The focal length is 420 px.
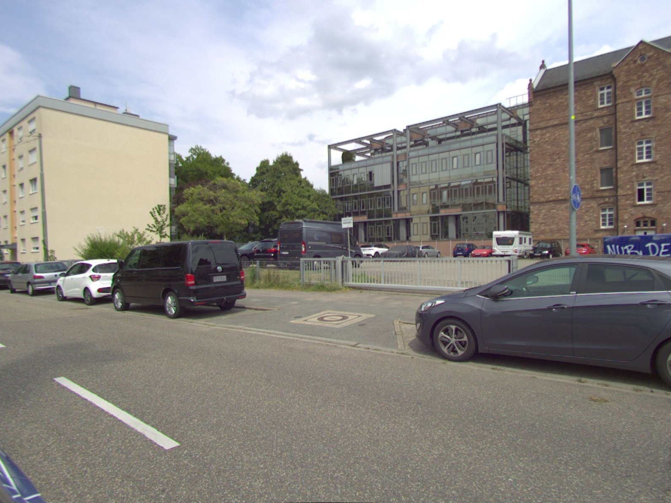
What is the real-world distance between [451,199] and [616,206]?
16.7m

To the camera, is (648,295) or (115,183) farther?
(115,183)

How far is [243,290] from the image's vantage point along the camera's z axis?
36.8 ft

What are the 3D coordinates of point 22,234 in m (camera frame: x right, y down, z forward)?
(-32.01, -1.66, 42.37)

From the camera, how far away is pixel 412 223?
54384 millimetres

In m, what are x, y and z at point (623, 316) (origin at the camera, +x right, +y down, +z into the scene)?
(3.27, 0.72, 4.79)

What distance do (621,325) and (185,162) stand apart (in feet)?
182

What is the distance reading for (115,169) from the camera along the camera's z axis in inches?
1697

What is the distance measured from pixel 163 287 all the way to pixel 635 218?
4284 centimetres

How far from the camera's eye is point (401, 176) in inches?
2218

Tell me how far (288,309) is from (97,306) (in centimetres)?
653

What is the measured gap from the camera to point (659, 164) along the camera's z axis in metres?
37.6

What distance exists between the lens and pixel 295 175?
2438 inches

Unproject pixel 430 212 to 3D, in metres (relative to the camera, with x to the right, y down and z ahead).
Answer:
(11.92, -4.74, 52.58)

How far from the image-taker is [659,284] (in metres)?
4.70

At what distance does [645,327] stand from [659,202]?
138ft

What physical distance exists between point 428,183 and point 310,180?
17395mm

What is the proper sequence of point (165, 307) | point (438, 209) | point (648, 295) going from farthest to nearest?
point (438, 209) → point (165, 307) → point (648, 295)

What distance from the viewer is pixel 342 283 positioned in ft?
48.4

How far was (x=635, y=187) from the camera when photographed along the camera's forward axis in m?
38.7

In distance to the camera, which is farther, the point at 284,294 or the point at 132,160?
the point at 132,160

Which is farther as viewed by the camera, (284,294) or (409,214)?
(409,214)

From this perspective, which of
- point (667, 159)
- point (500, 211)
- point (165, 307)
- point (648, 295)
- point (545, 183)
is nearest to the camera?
point (648, 295)
